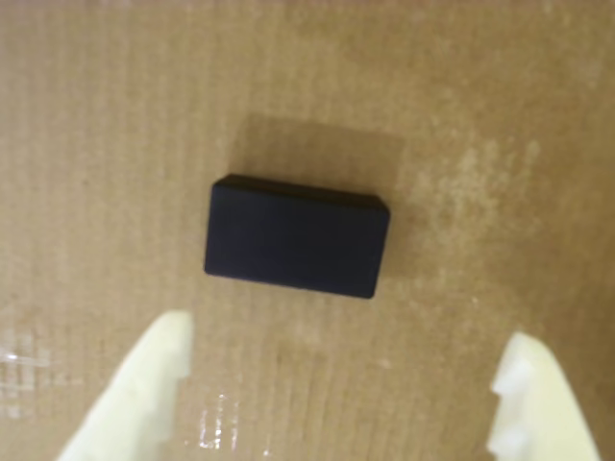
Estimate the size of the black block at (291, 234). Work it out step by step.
Actual span ≈ 3.6 cm
Opposite edges: (208, 222), (382, 249)
Span in pixels = √((382 - 208)² + (249 - 222)²) = 176 px
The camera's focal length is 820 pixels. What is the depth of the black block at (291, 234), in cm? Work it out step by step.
Distance = focal length × actual span / span in pixels = 820 × 3.6 / 176 = 16.8 cm
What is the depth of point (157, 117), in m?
0.176
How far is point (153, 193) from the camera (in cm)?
18.0
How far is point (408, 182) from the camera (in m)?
0.179
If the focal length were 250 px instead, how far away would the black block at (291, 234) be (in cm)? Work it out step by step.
Distance = focal length × actual span / span in pixels = 250 × 3.6 / 176 = 5.1 cm
